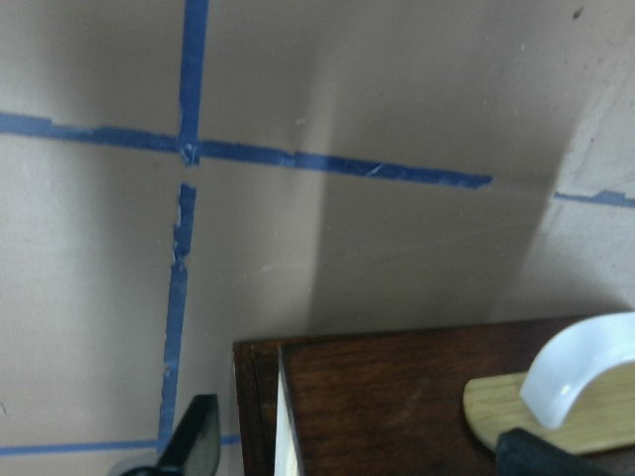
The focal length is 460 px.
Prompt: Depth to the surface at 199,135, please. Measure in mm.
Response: 234 mm

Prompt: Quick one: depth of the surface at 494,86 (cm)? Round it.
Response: 25 cm

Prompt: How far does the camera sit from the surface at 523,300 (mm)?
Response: 362 mm

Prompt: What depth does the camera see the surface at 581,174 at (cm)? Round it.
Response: 30 cm

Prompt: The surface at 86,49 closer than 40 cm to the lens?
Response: Yes

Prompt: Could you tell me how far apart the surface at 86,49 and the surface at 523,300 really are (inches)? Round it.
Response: 13 in

